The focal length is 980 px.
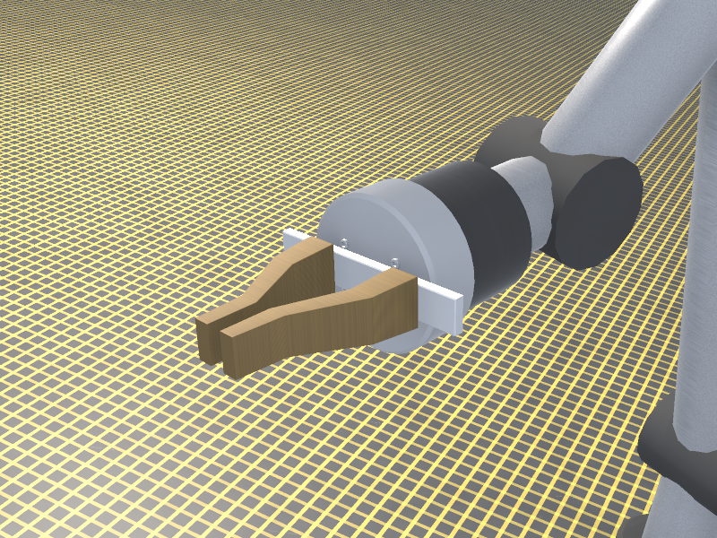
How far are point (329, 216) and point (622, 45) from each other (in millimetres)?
184

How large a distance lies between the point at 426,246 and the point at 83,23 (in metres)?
1.900

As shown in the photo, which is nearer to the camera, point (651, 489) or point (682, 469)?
point (682, 469)

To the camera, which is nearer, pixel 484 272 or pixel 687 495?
pixel 484 272

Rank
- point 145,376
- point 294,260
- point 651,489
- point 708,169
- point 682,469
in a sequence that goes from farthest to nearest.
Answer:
point 145,376
point 651,489
point 682,469
point 708,169
point 294,260

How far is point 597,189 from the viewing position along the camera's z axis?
0.534 meters

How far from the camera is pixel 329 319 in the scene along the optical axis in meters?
0.425

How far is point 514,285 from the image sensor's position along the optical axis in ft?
4.026

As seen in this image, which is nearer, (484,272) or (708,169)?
(484,272)

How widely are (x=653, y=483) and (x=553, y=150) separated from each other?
46.5 centimetres

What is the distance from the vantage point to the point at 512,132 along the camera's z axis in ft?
1.862

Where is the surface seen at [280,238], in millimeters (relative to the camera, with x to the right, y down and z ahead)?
(-102, -39, 1272)

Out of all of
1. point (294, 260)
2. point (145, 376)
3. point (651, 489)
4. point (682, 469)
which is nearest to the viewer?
point (294, 260)

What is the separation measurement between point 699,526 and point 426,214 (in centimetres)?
40.6

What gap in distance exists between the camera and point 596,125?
20.78 inches

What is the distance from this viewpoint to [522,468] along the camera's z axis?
35.05 inches

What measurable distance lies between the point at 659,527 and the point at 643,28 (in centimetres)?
40.1

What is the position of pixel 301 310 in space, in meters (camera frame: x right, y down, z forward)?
(-0.024, 0.018, 0.421)

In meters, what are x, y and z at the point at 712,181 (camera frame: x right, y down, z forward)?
(0.206, -0.051, 0.571)

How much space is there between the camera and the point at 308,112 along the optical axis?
1767mm

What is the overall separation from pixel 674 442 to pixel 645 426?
0.026 meters

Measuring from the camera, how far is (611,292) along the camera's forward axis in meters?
1.241

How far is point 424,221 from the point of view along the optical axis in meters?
0.450
